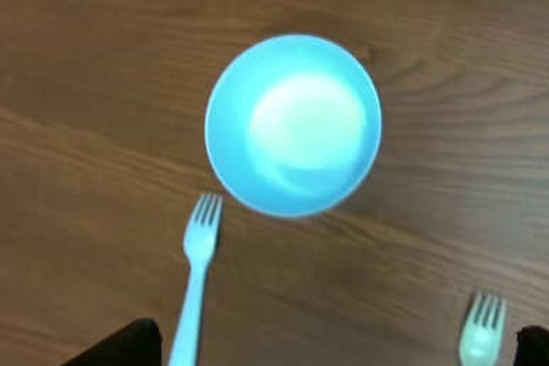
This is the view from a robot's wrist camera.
The distance from the camera to the pale blue fork at (x=200, y=239) comes out to 14 inches.
The distance separating the blue bowl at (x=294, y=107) from the fingertips is 11 inches.
Lining my fingers up with the pale blue fork at (x=200, y=239) takes a sideways move of 4 inches left.
